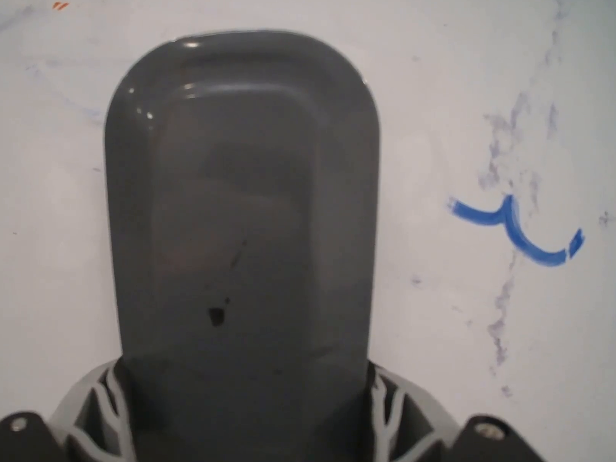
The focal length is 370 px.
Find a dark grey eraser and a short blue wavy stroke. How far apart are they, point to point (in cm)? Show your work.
Dark grey eraser: pixel (242, 229), depth ≈ 7.7 cm
Short blue wavy stroke: pixel (516, 229), depth ≈ 8.9 cm
Gap across the image ≈ 7.0 cm
Depth gap = 8.9 - 7.7 = 1.2 cm
Distance = √(gap across the image² + depth gap²) = √(7.0² + 1.2²) = 7.1 cm
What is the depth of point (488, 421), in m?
0.075
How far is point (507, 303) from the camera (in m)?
0.095
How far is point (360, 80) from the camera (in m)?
0.069
